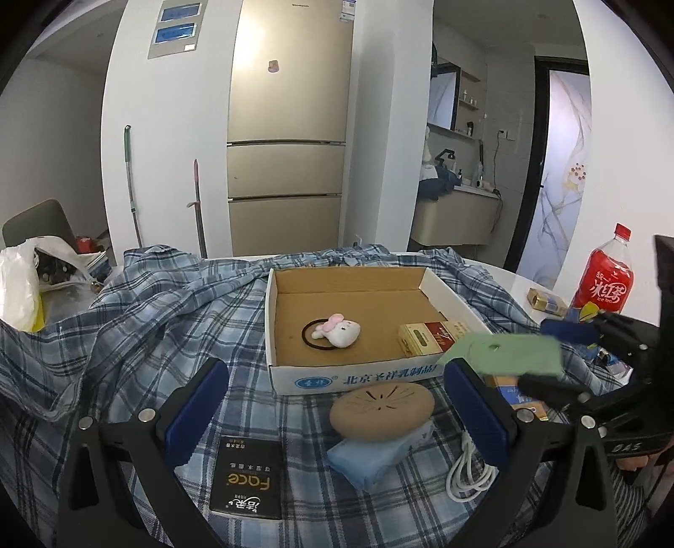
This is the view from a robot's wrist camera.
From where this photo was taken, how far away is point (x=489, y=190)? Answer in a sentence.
The z-distance from the camera to point (x=489, y=190) is 65.0 inches.

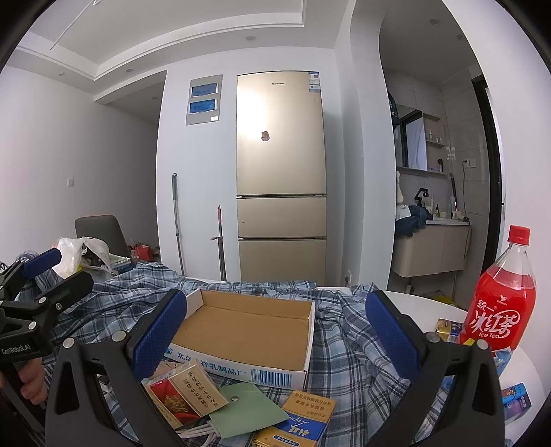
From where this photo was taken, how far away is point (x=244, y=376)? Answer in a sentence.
The z-distance from the camera to point (x=244, y=376) is 8.5 inches.

